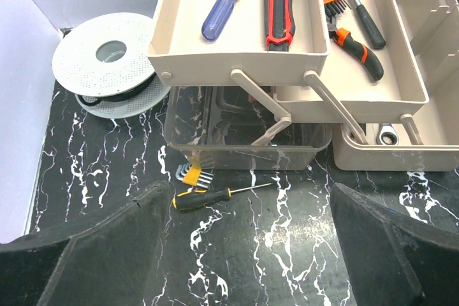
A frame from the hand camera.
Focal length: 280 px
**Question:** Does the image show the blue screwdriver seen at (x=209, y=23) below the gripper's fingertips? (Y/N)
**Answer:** N

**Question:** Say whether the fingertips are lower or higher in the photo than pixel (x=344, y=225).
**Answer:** higher

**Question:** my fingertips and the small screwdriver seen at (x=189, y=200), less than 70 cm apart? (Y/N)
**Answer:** Y

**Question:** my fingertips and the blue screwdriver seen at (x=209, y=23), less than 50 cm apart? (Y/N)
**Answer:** Y

